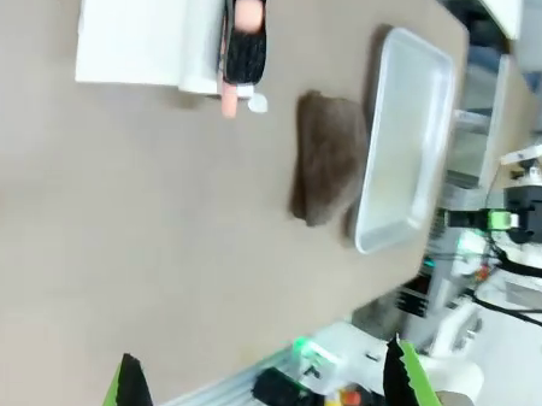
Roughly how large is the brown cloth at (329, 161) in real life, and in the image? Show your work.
Physical size ≈ 15.6 cm
Endpoints: (326, 220), (334, 98)
Apparent size = √((334 − 326)² + (220 − 98)²) = 122 px
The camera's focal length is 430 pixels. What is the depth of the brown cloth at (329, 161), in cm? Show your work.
Depth = focal length × physical size / apparent size = 430 × 15.6 / 122 = 55.0 cm
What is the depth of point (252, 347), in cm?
58.7
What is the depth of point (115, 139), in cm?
33.6
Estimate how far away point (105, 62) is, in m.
0.286
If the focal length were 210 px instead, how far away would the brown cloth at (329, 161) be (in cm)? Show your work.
Depth = focal length × physical size / apparent size = 210 × 15.6 / 122 = 26.9 cm
